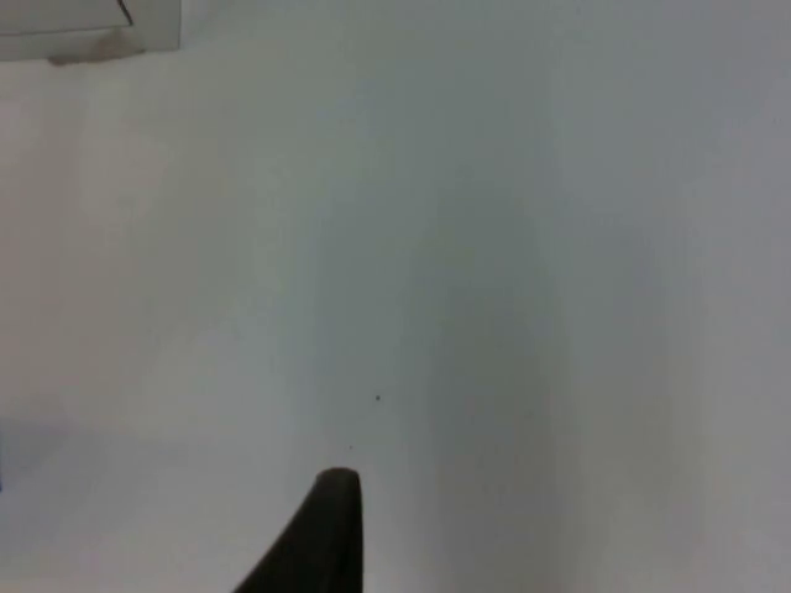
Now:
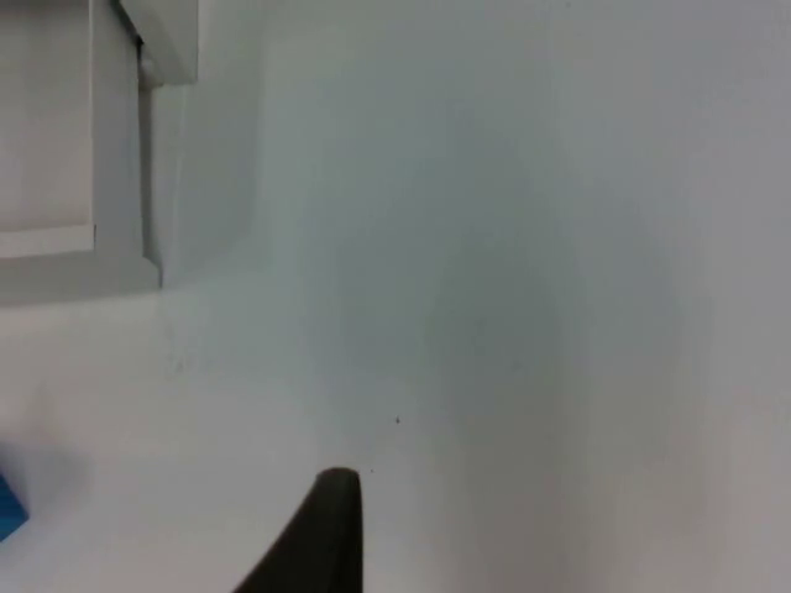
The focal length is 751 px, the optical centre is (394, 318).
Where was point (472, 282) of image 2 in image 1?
[457, 265]
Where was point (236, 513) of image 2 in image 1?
[210, 493]
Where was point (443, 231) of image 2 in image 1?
[429, 212]
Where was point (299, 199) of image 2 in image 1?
[283, 175]
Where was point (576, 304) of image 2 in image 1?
[561, 291]
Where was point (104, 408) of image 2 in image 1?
[76, 383]
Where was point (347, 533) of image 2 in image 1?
on the gripper
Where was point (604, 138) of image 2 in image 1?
[595, 123]
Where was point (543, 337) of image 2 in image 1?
[527, 324]
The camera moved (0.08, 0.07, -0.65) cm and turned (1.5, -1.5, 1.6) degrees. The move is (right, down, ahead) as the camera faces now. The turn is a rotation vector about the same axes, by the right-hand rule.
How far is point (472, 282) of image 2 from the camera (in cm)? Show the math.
Same point in image 1: (457, 265)
Lens distortion: small
Corrected for the turn = (457, 265) rotated by (-1.5, 1.5, -1.6) degrees = (476, 283)
Parallax in x = 476 - 472 = 4 px, too small to triangulate
Depth by eye: about 38.4 cm
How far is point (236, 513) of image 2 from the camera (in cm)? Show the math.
Same point in image 1: (210, 493)
Lens distortion: small
Corrected for the turn = (210, 493) rotated by (-1.5, 1.5, -1.6) degrees = (235, 518)
Parallax in y = 518 - 513 = 5 px, too small to triangulate
Depth by eye: about 35.6 cm
